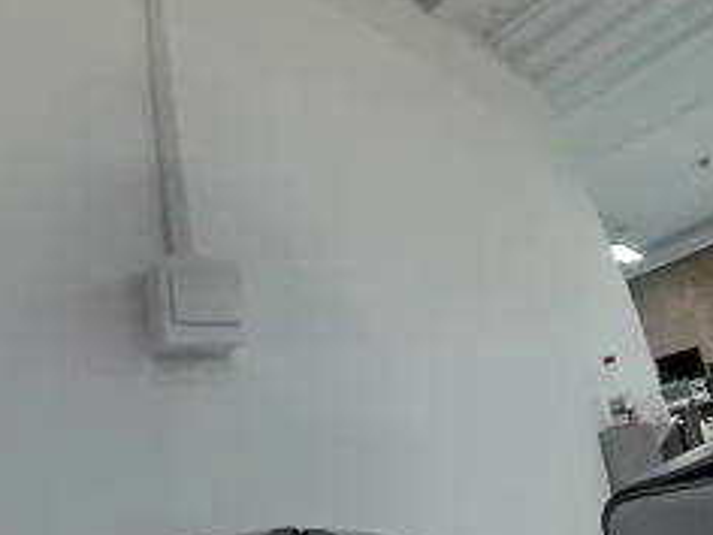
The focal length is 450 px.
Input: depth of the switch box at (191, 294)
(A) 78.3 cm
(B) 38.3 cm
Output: (B) 38.3 cm
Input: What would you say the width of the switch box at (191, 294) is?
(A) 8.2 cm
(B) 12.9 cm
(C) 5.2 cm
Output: (A) 8.2 cm
